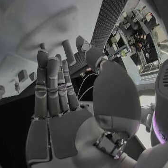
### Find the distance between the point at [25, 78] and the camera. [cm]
10.8 centimeters

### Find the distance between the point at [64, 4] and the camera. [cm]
5.3 centimeters

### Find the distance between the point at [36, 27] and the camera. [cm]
5.8 centimeters

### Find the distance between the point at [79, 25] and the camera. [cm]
10.7 centimeters

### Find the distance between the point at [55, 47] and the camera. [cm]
12.6 centimeters

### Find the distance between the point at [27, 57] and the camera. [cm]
9.4 centimeters

